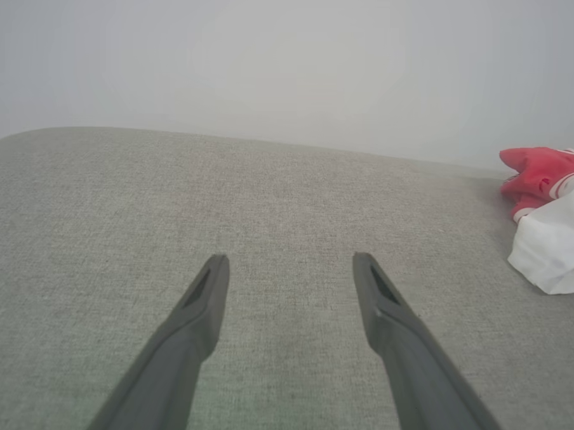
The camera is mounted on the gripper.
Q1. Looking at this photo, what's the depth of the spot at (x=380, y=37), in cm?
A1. 47.3 centimetres

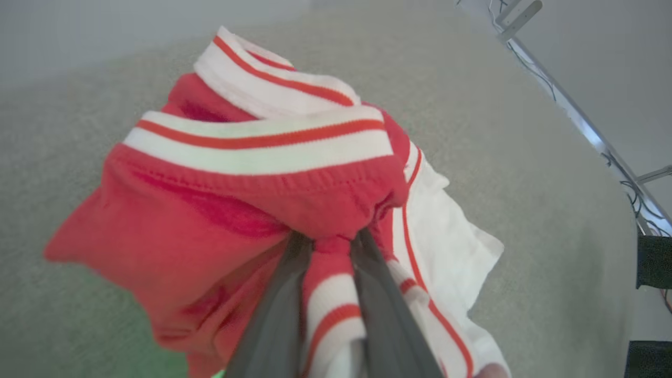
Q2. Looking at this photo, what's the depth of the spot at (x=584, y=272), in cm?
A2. 26.2 centimetres

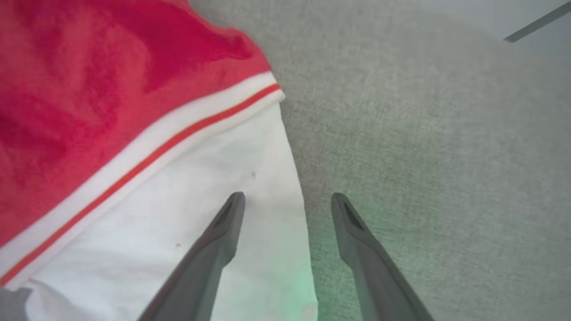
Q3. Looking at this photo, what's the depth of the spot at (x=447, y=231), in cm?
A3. 12.8 centimetres

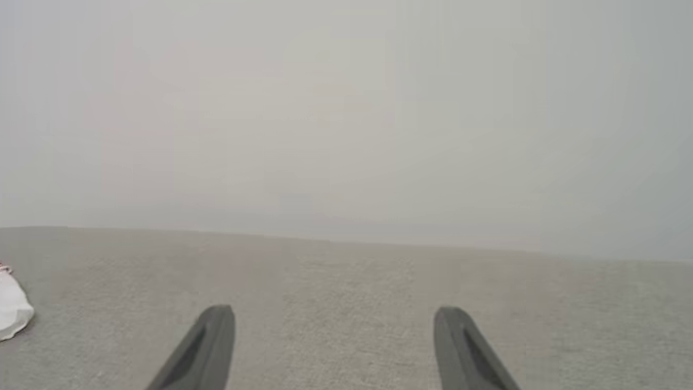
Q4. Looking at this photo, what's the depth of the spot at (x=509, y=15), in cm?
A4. 47.3 centimetres

